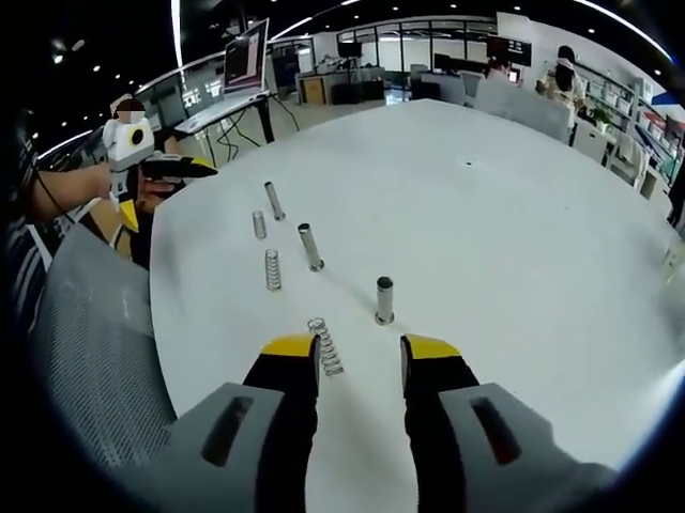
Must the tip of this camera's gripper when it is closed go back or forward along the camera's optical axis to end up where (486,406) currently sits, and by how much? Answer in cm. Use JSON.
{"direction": "back", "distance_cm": 7.9}

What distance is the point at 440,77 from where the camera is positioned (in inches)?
112.49

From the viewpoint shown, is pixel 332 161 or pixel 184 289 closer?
pixel 184 289

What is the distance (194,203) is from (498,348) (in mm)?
581

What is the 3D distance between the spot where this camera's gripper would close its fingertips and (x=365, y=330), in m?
0.07

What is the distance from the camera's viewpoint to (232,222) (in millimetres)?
339

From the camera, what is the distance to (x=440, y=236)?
275 millimetres

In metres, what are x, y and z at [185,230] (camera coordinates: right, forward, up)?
(-0.313, 0.344, 0.029)

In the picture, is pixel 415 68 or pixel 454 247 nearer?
pixel 454 247

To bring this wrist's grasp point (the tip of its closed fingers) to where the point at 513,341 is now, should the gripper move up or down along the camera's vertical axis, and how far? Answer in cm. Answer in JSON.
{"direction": "down", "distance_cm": 2.9}

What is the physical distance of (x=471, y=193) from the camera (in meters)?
0.35

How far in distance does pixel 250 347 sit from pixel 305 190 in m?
0.28

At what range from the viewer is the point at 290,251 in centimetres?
27.7

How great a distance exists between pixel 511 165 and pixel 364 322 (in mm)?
539

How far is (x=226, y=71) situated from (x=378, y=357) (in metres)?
1.03

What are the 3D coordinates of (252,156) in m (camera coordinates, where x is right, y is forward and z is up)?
(-0.290, 0.579, 0.260)

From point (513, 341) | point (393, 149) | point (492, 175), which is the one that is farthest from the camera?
point (393, 149)

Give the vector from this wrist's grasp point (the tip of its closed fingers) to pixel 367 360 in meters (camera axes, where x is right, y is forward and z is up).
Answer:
(0.009, 0.047, -0.034)

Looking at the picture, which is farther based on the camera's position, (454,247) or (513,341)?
(454,247)

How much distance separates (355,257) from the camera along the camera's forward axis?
0.857ft

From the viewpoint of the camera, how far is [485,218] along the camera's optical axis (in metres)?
0.29

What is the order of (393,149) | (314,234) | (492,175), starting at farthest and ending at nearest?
(393,149), (492,175), (314,234)

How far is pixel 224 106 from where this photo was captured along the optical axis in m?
0.51

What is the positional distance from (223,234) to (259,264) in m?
0.11

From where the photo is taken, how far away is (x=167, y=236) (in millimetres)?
336

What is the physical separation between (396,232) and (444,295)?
10.8 cm

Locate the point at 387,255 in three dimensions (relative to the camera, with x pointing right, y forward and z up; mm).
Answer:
(41, 258, -11)
